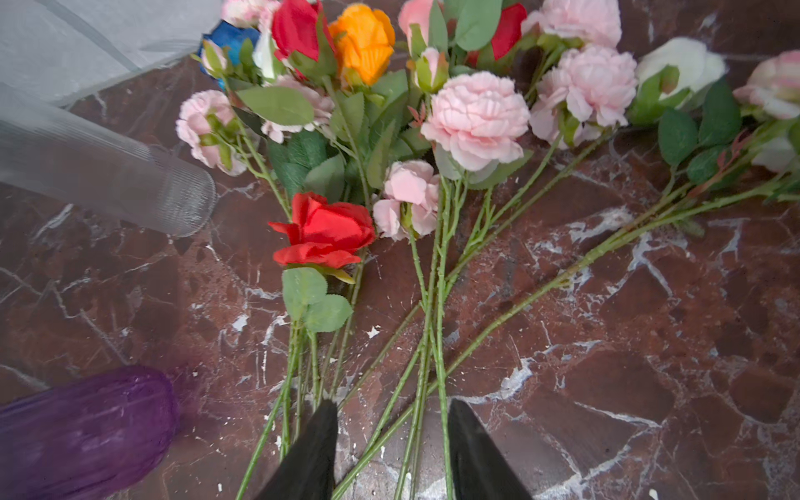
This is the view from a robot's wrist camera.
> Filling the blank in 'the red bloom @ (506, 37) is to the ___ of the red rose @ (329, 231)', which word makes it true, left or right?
right
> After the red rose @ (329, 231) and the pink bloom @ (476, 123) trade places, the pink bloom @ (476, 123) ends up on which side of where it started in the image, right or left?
left
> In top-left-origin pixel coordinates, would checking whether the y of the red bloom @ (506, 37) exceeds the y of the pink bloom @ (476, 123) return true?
no
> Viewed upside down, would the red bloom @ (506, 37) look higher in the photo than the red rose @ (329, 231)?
no
